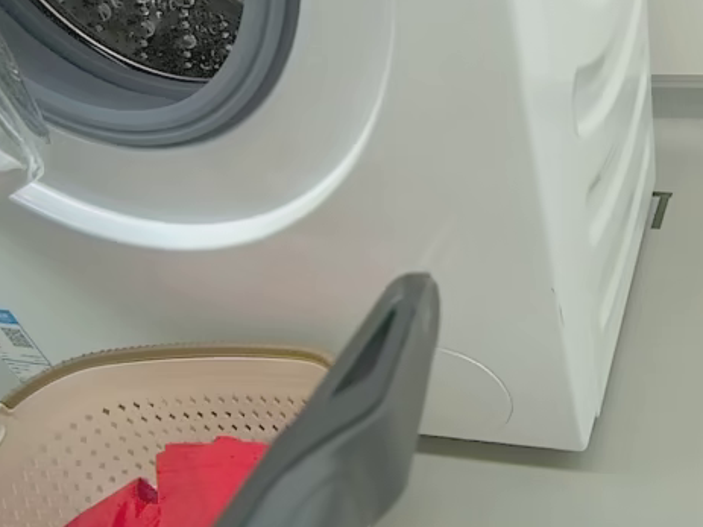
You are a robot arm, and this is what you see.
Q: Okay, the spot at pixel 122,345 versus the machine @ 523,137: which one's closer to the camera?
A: the machine @ 523,137
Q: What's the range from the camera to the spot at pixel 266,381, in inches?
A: 23.5in
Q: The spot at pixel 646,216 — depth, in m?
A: 0.815m
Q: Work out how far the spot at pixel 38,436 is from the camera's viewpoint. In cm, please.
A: 63.4cm
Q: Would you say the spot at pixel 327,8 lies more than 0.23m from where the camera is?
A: yes
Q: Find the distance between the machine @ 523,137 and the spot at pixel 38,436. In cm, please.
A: 44.3cm
